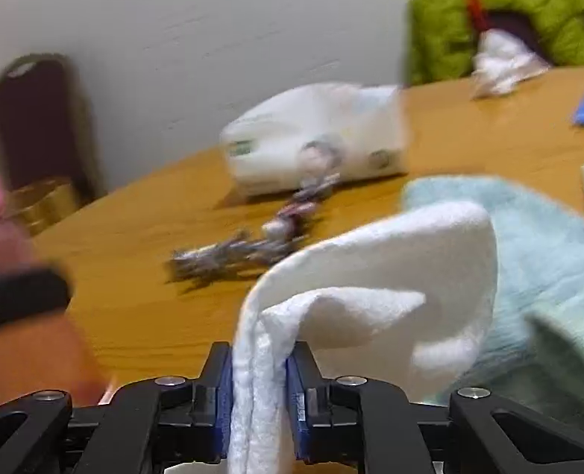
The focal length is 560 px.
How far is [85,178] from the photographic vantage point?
1669 millimetres

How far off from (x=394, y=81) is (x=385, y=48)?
10.3 centimetres

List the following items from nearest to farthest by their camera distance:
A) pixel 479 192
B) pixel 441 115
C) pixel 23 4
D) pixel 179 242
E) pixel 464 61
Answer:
pixel 479 192 → pixel 179 242 → pixel 441 115 → pixel 464 61 → pixel 23 4

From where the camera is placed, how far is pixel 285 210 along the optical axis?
414 mm

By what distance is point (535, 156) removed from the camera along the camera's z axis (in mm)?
429

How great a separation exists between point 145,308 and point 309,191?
16.0cm

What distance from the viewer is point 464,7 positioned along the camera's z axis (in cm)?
132.2

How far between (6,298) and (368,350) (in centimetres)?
11.4

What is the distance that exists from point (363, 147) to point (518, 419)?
40.2cm

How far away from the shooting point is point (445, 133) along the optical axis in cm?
54.1

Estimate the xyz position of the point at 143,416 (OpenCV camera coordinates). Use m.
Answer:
(-0.023, 0.028, 0.082)

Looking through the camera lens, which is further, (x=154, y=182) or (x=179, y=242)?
(x=154, y=182)

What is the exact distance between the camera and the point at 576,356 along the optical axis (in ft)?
0.546

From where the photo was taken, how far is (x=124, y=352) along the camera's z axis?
34.5cm

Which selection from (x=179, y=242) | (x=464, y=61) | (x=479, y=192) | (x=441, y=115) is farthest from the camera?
(x=464, y=61)

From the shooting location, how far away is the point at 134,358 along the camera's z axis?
33.4 cm

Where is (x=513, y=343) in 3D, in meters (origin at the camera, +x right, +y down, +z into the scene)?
(0.081, 0.039, 0.191)

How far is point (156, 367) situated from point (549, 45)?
1351 millimetres

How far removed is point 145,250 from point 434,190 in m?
0.269

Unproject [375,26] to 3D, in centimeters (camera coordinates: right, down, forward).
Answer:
(25.0, -61.7, 155.1)

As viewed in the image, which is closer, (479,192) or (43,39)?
(479,192)

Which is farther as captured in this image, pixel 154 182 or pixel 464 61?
pixel 464 61

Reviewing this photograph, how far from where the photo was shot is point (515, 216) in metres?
0.295
